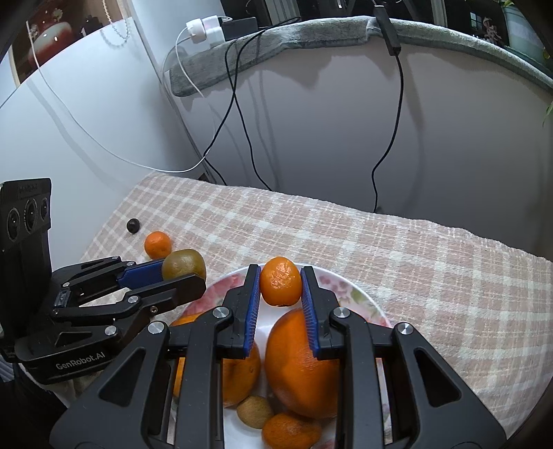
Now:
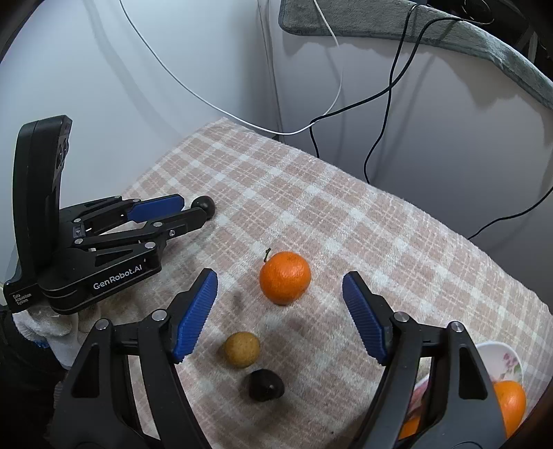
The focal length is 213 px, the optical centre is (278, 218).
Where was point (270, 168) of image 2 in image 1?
[169, 195]
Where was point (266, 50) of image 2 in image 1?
[175, 111]
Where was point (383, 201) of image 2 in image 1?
[226, 192]
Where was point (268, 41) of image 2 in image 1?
[173, 105]
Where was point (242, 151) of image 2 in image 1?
[157, 189]
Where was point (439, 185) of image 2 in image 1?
[321, 167]
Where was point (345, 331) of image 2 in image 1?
hidden
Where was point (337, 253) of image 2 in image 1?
[190, 230]
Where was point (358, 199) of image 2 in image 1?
[209, 196]
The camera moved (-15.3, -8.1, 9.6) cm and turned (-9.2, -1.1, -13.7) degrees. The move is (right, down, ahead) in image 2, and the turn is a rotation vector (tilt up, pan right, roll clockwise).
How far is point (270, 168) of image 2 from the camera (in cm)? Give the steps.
In image 1: (169, 195)
Lens distortion: too large to triangulate
Estimated depth ≈ 22.8 cm
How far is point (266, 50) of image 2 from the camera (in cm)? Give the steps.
In image 1: (175, 111)
Lens distortion: too large to triangulate
Estimated depth ≈ 30.5 cm
